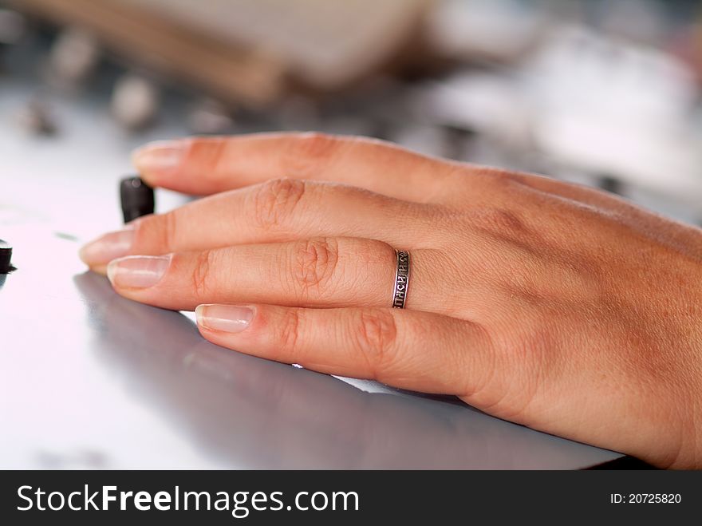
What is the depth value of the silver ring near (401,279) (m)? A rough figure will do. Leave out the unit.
0.34
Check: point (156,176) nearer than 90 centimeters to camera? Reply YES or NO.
YES
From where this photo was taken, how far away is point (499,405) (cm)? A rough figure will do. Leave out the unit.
32
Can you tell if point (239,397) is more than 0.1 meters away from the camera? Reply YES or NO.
YES
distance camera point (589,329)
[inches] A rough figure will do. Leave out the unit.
13
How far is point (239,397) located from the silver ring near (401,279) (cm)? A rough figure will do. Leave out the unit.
6
